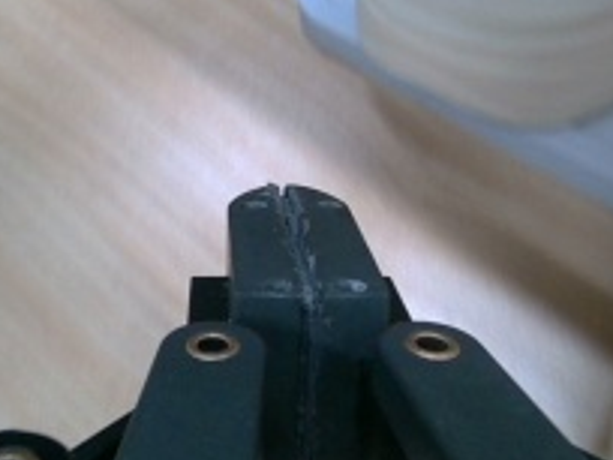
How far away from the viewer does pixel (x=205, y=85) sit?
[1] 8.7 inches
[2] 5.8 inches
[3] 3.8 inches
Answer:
[1] 8.7 inches
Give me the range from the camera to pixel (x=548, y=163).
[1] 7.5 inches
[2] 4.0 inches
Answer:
[1] 7.5 inches
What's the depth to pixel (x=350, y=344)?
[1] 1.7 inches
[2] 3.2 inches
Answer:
[2] 3.2 inches
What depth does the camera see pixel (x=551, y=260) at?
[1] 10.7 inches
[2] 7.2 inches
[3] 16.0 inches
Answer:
[2] 7.2 inches
